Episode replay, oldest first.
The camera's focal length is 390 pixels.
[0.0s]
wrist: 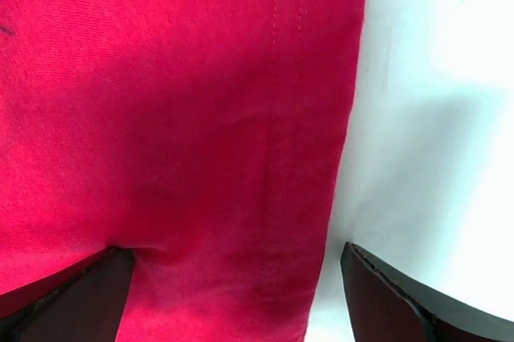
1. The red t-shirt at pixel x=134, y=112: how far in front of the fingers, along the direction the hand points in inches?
0.5
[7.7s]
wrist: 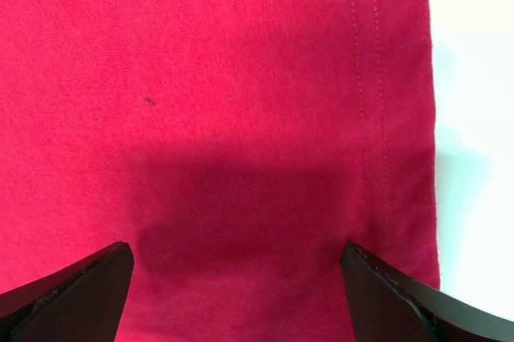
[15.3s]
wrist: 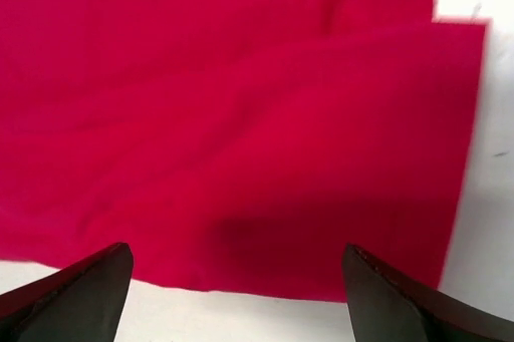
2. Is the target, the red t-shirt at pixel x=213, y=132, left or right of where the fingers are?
left
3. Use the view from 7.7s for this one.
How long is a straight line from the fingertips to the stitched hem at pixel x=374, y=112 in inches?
2.7
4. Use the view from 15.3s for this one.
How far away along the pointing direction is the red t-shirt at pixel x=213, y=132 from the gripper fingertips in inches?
3.0
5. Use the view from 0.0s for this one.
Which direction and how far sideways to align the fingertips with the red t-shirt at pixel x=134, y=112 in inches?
1.1 to the left
